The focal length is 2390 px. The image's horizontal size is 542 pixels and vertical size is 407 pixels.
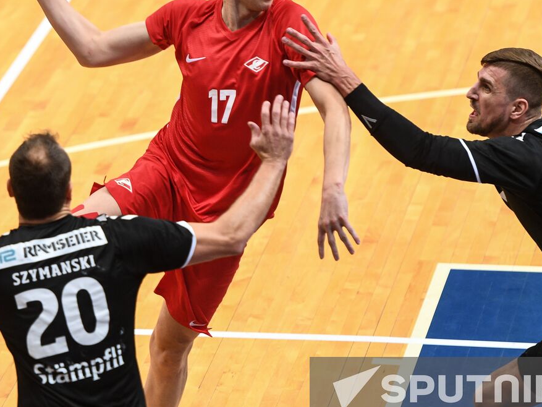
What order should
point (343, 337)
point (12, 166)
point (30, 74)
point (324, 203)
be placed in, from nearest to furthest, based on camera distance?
point (12, 166)
point (324, 203)
point (343, 337)
point (30, 74)

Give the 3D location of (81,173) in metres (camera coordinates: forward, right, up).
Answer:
(19.69, -1.56, 0.25)

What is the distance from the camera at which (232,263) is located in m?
13.1

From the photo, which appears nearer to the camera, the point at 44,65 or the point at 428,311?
the point at 428,311

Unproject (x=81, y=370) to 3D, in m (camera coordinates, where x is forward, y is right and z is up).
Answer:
(9.36, -0.74, -0.65)

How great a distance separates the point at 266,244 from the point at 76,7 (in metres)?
6.35

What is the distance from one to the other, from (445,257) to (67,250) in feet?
28.4

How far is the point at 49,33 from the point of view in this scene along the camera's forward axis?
23465 mm

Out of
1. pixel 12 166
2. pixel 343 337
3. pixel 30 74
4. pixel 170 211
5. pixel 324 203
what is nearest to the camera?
pixel 12 166

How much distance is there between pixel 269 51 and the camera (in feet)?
39.9

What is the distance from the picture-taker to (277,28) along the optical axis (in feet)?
40.0

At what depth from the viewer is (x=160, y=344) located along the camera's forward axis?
13.5 meters

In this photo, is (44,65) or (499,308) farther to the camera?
(44,65)

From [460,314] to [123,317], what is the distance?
23.9 feet

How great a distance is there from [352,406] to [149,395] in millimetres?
1735

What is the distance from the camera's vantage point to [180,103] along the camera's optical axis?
13.3m

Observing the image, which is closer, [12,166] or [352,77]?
[12,166]

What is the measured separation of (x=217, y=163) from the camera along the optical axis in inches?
502

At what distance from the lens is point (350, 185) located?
19.3 m

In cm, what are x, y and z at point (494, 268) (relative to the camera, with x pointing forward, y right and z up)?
(1739, 162, -47)

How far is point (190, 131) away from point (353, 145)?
745 cm

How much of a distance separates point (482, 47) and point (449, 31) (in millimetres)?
688

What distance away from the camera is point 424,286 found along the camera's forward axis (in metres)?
17.1
